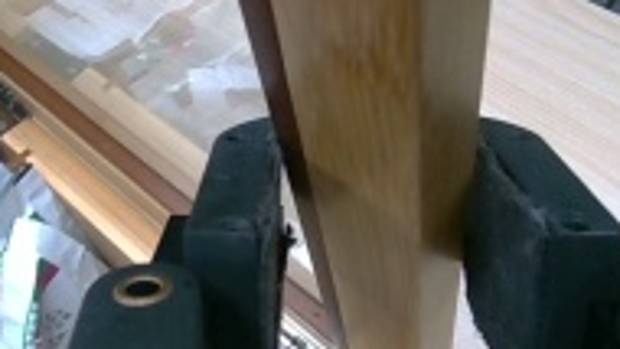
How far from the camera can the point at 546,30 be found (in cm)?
36.1

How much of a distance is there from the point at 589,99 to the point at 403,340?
243 mm

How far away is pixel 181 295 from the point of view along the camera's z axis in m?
0.07

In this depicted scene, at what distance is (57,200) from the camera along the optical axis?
22.1cm

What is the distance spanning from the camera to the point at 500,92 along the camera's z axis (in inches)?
13.25

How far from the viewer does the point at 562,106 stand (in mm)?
330

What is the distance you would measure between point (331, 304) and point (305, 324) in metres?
0.04

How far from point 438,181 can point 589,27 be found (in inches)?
12.27

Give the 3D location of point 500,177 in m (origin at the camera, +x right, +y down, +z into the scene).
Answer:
(0.023, 0.000, 0.086)

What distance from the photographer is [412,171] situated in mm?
82

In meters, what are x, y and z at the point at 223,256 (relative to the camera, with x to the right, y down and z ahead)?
(-0.009, 0.008, 0.073)

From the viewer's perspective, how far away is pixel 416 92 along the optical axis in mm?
73

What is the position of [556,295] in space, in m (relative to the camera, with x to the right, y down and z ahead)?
(0.026, 0.013, 0.076)

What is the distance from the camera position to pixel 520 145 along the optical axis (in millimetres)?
94

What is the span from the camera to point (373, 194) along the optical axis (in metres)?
0.09

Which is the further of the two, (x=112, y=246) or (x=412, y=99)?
(x=112, y=246)

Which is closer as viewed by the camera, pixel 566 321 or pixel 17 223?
pixel 566 321

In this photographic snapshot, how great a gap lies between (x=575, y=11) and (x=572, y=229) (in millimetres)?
328

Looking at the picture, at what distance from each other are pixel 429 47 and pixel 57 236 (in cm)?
16.2

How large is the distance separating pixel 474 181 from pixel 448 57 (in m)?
0.03
